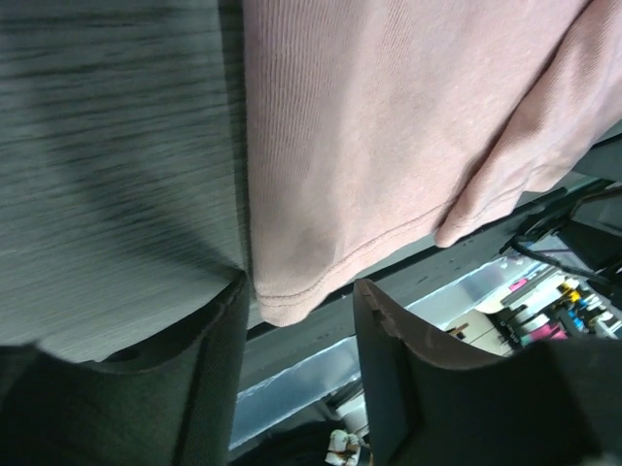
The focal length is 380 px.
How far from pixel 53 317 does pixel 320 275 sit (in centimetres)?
9.0

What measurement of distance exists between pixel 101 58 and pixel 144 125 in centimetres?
1.5

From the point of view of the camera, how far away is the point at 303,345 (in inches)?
11.11

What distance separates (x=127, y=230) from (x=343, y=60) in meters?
0.064

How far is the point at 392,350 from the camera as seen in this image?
0.084 metres

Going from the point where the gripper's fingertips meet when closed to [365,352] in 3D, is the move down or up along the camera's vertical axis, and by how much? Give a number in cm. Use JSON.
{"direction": "down", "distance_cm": 1.8}

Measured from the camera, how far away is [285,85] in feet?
0.247

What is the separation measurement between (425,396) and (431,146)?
3.68 inches

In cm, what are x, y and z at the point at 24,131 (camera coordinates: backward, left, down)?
(-6.1, 4.7, -1.7)

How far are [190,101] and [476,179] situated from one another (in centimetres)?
13.3

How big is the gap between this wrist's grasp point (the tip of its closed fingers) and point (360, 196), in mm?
41

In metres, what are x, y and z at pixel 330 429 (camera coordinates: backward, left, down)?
(-0.918, -0.046, 0.471)

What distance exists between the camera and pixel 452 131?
131mm

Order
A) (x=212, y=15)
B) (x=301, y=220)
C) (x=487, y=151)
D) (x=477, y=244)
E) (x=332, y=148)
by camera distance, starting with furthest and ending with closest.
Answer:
(x=477, y=244) → (x=487, y=151) → (x=301, y=220) → (x=332, y=148) → (x=212, y=15)

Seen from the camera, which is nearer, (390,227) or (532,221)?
(390,227)

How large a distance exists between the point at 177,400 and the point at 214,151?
5.2 centimetres

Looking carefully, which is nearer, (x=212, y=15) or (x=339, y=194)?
(x=212, y=15)

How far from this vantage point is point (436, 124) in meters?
0.122

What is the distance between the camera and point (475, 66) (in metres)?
0.107

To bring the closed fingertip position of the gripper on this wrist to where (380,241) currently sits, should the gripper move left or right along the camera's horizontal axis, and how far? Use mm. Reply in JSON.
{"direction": "right", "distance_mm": 34}

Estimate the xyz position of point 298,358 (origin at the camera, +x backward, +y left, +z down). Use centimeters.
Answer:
(-31.0, 1.1, 10.1)

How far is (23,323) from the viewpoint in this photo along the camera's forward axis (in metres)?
0.100

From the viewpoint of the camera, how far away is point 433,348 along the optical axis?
7.7cm

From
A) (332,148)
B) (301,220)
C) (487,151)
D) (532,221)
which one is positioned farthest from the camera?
(532,221)

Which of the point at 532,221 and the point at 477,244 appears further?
the point at 532,221

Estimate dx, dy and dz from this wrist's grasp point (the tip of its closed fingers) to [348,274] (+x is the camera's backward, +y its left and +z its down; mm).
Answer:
(-29, -20, 0)

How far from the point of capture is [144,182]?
0.083 m
